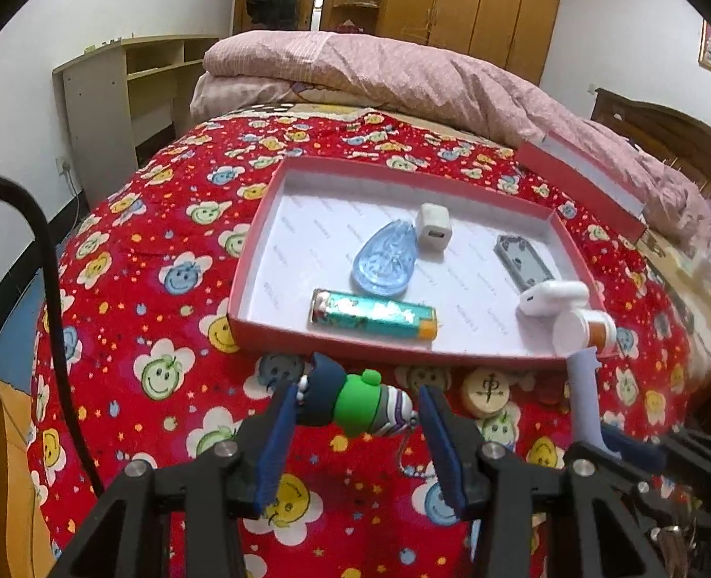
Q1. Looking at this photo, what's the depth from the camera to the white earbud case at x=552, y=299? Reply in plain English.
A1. The white earbud case at x=552, y=299 appears at a camera distance of 194 millimetres.

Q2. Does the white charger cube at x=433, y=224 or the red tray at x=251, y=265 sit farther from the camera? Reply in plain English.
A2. Given the white charger cube at x=433, y=224 and the red tray at x=251, y=265, the farther one from the lens is the white charger cube.

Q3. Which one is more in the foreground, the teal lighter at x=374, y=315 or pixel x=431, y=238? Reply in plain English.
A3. In the comparison between the teal lighter at x=374, y=315 and pixel x=431, y=238, the closer to the camera is the teal lighter at x=374, y=315.

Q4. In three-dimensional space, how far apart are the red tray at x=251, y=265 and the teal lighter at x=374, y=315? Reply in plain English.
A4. The distance separating the red tray at x=251, y=265 and the teal lighter at x=374, y=315 is roughly 85 millimetres.

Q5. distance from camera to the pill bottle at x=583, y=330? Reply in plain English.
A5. In this image, the depth of the pill bottle at x=583, y=330 is roughly 178 millimetres.

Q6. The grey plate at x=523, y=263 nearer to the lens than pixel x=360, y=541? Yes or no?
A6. No

